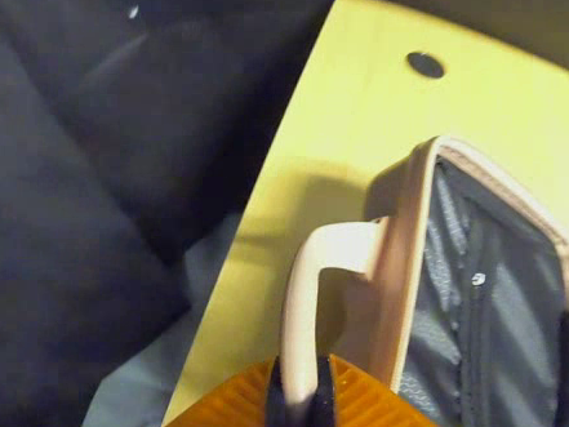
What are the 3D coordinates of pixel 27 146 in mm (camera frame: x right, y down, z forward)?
(-261, -69, 360)

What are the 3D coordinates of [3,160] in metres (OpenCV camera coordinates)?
(-0.280, -0.051, 0.342)

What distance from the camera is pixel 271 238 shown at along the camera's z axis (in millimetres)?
333

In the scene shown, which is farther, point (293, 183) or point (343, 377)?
point (293, 183)

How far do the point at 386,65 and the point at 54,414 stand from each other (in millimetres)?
924

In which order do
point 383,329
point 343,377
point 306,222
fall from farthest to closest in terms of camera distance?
point 306,222, point 383,329, point 343,377

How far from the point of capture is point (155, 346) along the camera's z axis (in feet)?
3.025

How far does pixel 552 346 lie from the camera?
0.268m

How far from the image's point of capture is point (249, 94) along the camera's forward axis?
2.095ft

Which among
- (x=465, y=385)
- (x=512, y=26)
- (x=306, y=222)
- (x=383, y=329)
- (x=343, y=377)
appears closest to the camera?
(x=343, y=377)

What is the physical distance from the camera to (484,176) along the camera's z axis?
27.1 cm

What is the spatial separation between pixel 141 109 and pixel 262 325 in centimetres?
37.8

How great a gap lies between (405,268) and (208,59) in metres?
0.490

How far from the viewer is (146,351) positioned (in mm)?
913

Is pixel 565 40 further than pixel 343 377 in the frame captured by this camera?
Yes

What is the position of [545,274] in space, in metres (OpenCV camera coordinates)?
(0.212, 0.062, 0.294)

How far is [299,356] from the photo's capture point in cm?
13.1

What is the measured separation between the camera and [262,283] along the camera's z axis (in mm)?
313

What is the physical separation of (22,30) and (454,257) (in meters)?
0.462

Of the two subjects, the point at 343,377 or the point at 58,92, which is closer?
the point at 343,377

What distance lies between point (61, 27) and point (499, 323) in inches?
20.58

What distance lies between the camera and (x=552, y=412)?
0.241m

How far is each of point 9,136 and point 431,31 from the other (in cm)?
53.2
